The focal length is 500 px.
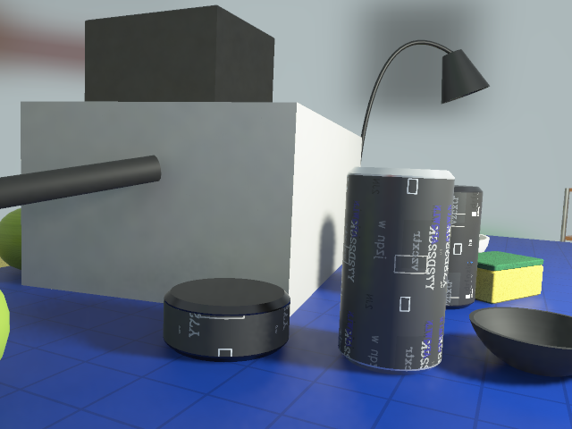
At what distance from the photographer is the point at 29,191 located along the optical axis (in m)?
0.349

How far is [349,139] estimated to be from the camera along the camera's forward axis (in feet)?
2.069

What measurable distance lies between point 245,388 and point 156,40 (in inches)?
65.47

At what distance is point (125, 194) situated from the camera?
430mm

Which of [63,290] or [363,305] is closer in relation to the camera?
[363,305]

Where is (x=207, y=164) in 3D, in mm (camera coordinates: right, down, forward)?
(-64, -41, 406)

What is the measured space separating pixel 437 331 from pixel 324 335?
90mm

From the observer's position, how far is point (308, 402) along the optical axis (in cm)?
25.6

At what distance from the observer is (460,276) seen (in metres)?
0.439

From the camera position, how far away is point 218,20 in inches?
63.88

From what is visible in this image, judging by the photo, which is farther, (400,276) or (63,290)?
(63,290)

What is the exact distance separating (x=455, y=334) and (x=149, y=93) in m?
1.586

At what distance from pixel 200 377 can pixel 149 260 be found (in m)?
0.171

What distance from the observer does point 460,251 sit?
437mm

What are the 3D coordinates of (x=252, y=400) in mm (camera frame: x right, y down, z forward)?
(-17, 95, 255)

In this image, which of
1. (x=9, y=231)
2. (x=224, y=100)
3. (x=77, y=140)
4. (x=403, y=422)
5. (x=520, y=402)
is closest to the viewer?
(x=403, y=422)

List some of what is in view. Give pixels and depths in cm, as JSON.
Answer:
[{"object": "bowl", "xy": [526, 331], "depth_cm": 35.3}, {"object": "sponge", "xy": [507, 277], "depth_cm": 47.6}, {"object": "can", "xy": [395, 268], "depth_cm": 28.7}]

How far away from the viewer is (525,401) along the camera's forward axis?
0.267m
